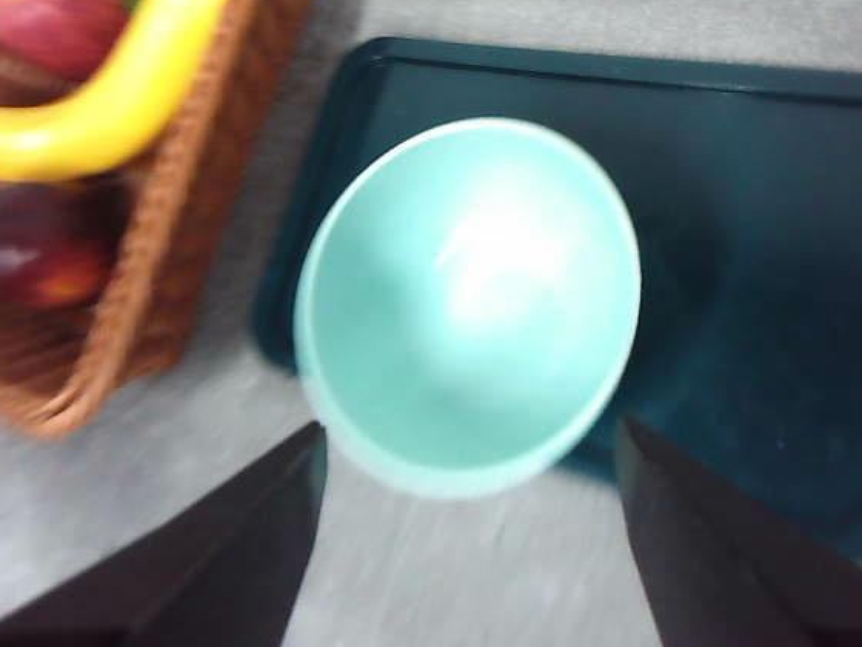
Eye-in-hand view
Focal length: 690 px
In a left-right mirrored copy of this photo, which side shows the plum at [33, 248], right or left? right
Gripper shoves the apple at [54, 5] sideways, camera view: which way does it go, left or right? left
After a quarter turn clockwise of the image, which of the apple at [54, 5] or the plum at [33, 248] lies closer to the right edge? the apple
